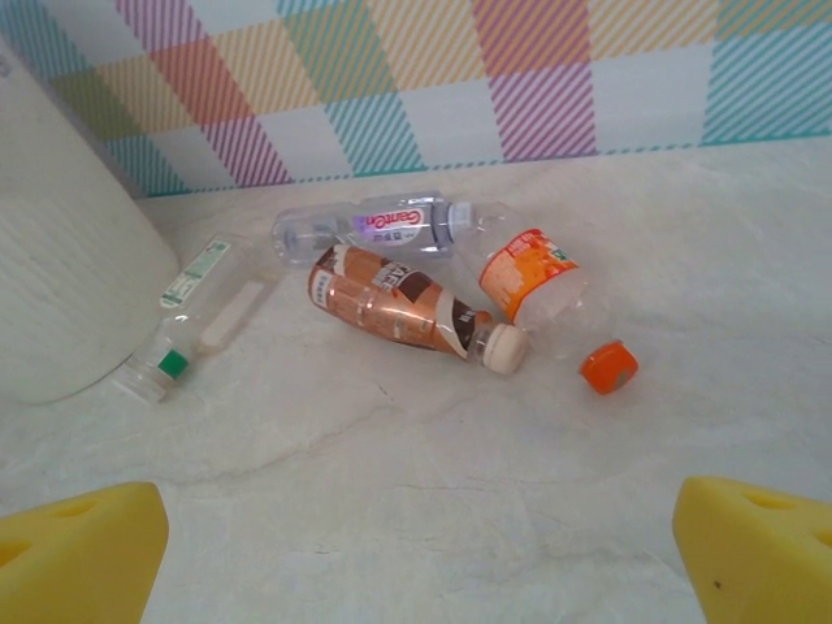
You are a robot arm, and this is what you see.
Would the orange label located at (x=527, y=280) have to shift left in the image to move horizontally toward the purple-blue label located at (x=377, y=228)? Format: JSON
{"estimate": "yes"}

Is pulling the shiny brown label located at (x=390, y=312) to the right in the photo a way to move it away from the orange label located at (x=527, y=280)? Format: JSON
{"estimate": "no"}

